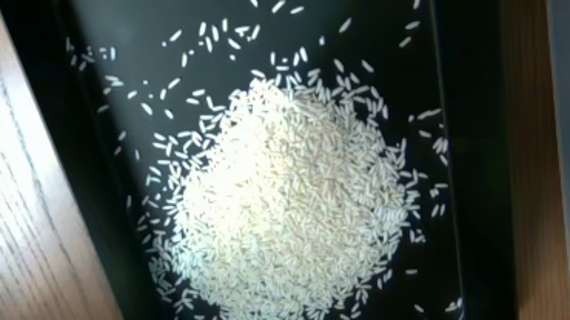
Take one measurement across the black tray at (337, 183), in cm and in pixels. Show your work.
Physical size ≈ 20.0 cm
Endpoints: (77, 199), (508, 173)
Size in pixels = √((508 − 77)² + (199 − 173)²) = 432 px
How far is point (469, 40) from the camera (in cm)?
21.9
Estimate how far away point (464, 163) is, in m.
0.25
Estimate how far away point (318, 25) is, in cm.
22.9
